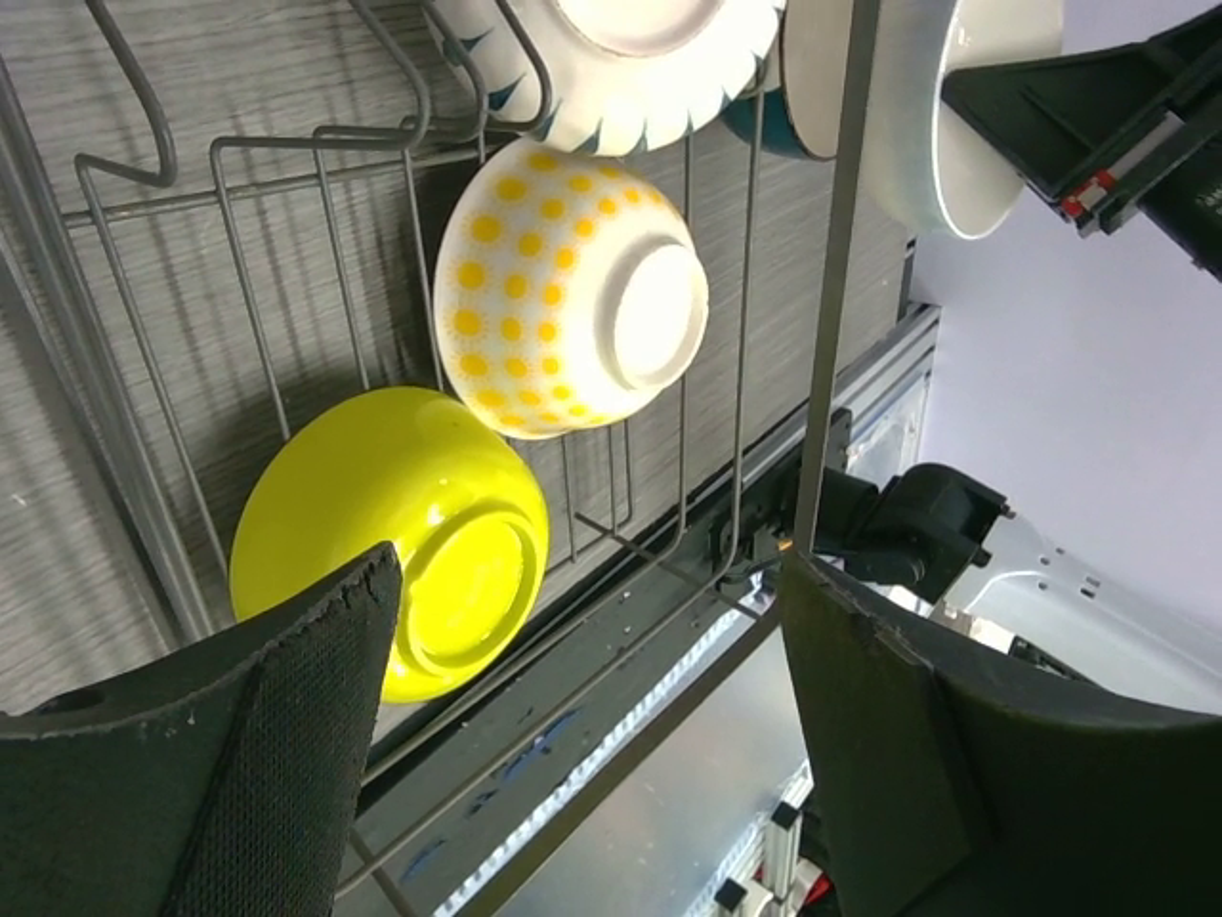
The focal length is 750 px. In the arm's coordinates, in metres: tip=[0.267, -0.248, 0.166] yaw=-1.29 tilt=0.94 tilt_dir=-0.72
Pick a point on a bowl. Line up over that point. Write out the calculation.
Bowl: at (396, 467)
Going straight down, the gripper lands at: (238, 389)
Offset right in the picture: about 0.017 m
Offset up in the picture: about -0.016 m
Picture right, in the arm's axes = (cos(yaw), sin(yaw)) = (cos(-1.29), sin(-1.29)) = (0.277, -0.961)
Picture up, in the arm's axes = (-sin(yaw), cos(yaw)) = (0.961, 0.277)
Move = offset right * picture right + offset up * picture up = 0.017 * (0.277, -0.961) + (-0.016) * (0.961, 0.277) = (-0.011, -0.021) m
Goal = tip + move = (0.267, -0.248) + (-0.011, -0.021) = (0.256, -0.269) m
Distance to move = sqrt((-0.011)^2 + (-0.021)^2) = 0.024 m
Lined up already (within 0.02 m)? 0.024 >= 0.02, so no
